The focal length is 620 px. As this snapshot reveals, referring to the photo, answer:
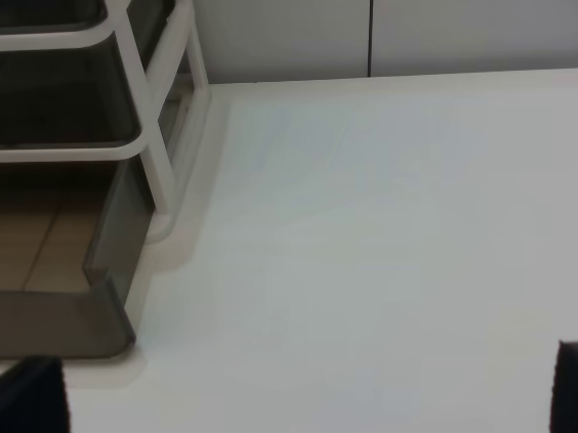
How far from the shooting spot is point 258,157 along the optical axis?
588mm

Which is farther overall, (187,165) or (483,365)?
(187,165)

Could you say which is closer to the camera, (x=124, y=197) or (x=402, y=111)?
(x=124, y=197)

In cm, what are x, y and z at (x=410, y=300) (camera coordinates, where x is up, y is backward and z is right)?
(-6.2, -46.2, 9.0)

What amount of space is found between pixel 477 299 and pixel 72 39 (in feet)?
1.07

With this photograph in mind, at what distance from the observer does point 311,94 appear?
655 mm

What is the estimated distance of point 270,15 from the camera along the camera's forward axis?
2.161ft

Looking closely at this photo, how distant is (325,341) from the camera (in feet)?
1.45

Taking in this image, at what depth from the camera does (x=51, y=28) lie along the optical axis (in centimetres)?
38.3

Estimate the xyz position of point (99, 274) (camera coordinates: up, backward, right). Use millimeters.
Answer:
(-37, -398, -120)

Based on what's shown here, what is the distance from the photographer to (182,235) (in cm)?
52.0

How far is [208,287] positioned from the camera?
48.1 cm

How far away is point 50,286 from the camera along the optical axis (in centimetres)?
47.6

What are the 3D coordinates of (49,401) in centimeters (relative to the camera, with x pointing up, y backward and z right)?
(-3.0, -10.1, -3.8)

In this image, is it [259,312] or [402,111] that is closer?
[259,312]

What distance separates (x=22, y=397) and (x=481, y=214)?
0.47 metres

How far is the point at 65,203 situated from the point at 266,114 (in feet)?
0.71

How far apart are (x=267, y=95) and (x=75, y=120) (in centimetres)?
26.7

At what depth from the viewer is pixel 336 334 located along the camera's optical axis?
445mm

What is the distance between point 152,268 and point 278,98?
24.8cm

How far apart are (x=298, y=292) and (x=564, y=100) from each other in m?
0.35
